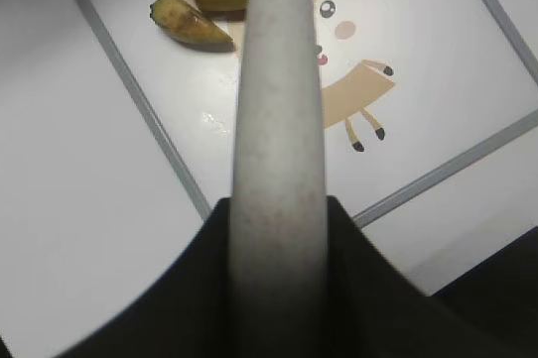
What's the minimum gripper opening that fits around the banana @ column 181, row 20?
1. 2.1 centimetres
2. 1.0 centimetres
1
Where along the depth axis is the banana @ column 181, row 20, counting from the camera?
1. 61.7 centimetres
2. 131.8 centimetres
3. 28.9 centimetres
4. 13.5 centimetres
3
